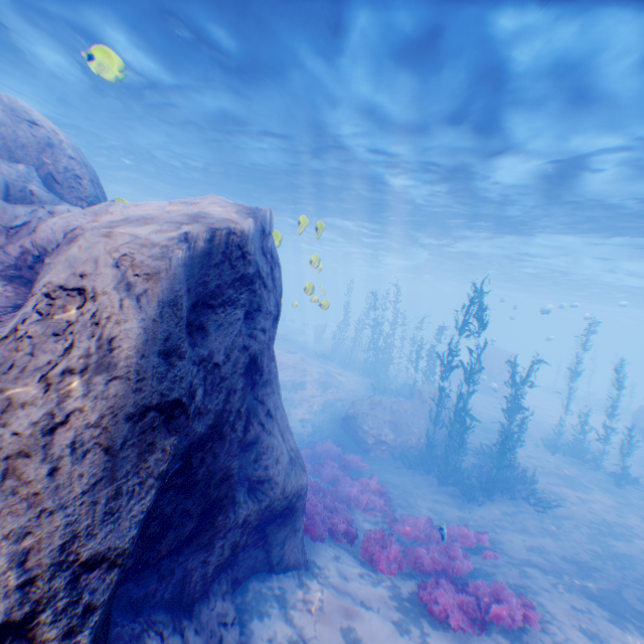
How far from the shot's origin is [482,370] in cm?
3011

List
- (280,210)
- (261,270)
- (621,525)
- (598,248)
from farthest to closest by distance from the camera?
1. (280,210)
2. (598,248)
3. (621,525)
4. (261,270)

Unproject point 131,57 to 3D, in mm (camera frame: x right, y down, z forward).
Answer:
(-6884, -9536, 11625)

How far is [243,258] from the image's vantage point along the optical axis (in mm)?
4402

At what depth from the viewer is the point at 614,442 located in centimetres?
2169

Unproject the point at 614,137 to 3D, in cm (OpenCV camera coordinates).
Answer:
(974, -615, 1073)

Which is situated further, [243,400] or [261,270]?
[261,270]

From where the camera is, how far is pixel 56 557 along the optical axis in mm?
2076

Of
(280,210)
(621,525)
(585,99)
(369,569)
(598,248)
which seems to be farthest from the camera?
(280,210)

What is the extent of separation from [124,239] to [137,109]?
663 inches

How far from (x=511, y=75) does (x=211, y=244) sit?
34.0 feet

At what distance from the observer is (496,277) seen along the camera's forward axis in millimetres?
40812

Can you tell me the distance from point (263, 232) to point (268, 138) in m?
12.7

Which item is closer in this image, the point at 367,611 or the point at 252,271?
the point at 252,271

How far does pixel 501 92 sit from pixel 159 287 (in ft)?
38.5

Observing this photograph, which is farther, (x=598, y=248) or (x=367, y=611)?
(x=598, y=248)

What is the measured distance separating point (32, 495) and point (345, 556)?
24.1 feet

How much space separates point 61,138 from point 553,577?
16500mm

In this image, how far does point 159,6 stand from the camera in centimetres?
909

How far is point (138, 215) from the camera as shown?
4738 millimetres

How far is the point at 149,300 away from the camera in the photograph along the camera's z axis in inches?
112

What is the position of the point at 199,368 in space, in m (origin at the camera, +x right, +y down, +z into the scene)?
(-1.36, 0.52, 3.59)

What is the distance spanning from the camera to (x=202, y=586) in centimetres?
421
